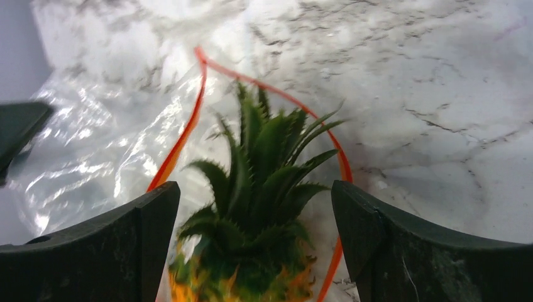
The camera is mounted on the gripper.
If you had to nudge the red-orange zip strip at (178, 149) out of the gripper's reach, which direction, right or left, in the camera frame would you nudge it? Left.
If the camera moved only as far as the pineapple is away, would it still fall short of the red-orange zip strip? Yes.
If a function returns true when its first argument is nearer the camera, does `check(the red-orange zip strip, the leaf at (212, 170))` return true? No.
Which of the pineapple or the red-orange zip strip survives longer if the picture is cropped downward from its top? The pineapple.
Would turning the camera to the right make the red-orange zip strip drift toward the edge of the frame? Yes.
